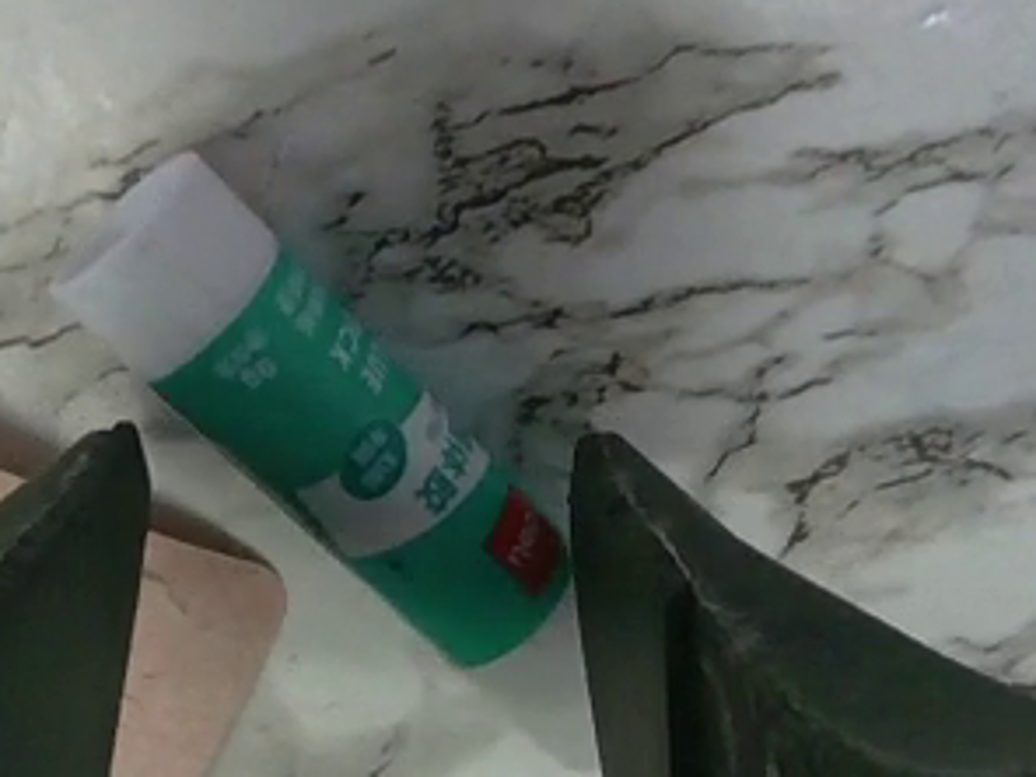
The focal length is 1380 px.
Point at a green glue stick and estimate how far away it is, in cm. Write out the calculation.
Pixel: (327, 418)
Edges: (113, 215), (539, 625)
Span in pixels = √((539 − 113)² + (625 − 215)²) = 591 px
Real span ≈ 6.1 cm
Distance = focal length × real span ÷ span in pixels = 1380 × 6.1 ÷ 591 = 14.2 cm
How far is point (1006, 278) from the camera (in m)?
0.142
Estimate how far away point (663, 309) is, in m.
0.146
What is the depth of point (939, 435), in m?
0.152
